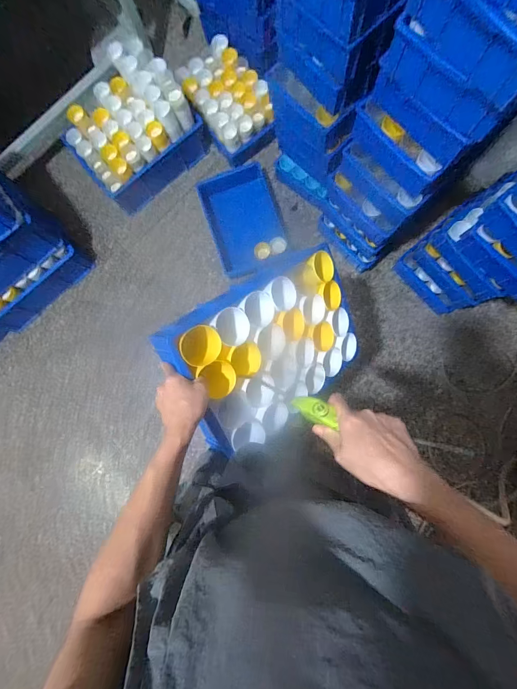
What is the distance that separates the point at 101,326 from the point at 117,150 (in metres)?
0.689

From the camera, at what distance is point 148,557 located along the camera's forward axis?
340 mm

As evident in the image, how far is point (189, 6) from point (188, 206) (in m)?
0.925

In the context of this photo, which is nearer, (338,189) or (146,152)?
(338,189)

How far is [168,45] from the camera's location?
156.4 centimetres

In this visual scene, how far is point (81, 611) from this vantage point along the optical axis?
295 mm

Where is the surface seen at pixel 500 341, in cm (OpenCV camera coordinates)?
(91.2, -0.9, 122.1)

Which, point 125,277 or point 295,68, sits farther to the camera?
point 125,277

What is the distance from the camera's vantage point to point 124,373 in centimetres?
132.2

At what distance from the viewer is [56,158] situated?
5.058 feet

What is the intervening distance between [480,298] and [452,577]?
3.470 feet

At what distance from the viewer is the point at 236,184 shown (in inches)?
51.31

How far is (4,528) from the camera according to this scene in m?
1.316

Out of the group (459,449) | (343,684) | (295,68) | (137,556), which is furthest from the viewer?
(459,449)

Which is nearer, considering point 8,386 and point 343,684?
point 343,684

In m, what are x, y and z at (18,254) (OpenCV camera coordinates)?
(-0.853, -0.319, 1.151)

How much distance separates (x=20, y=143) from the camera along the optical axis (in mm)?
1458

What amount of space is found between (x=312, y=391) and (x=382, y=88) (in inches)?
29.00

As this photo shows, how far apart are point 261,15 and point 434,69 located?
874 millimetres

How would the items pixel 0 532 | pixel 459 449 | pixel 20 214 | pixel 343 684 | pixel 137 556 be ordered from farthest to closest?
pixel 0 532
pixel 459 449
pixel 20 214
pixel 137 556
pixel 343 684

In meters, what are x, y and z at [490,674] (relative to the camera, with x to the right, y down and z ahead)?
(0.123, 0.175, 0.170)

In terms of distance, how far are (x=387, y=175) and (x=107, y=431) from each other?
4.387 feet

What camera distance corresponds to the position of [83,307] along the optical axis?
53.48 inches
